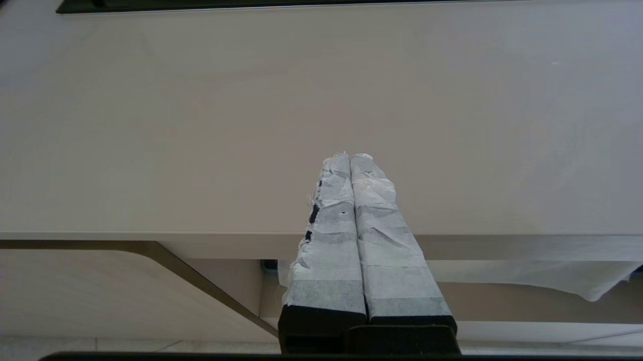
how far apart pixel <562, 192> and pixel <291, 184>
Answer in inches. approximately 8.2 inches
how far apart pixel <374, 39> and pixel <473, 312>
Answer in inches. approximately 21.4 inches
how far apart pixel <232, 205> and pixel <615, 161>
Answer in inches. approximately 12.0 inches
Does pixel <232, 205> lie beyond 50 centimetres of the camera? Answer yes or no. no
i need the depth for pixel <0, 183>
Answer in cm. approximately 27.0 centimetres
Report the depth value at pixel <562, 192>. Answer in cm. approximately 24.4 centimetres
